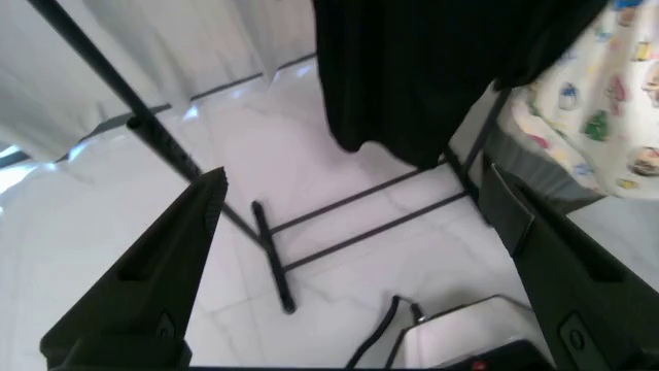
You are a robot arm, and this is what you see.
Checking: how far is the point at (69, 160) from my camera right now? Give it in centimeters. Roughly is fine. Answer: 142 cm
For my depth test, please say which of the point at (250, 22) and the point at (199, 349) is the farther object. Answer: the point at (250, 22)
the depth at the point at (373, 240)? Give it in centimeters. Roughly is fine. Answer: 114 cm
Straight-line distance, the point at (199, 349) to the point at (373, 240)? Give it in centimeters. Roughly is fine. Answer: 65 cm
distance from camera to the point at (310, 291)? Give it in centimeters. Roughly is fine. Answer: 108 cm
So how far is the point at (310, 291) from the point at (656, 209)? Give it in centimeters. Roughly is fine. Answer: 116 cm
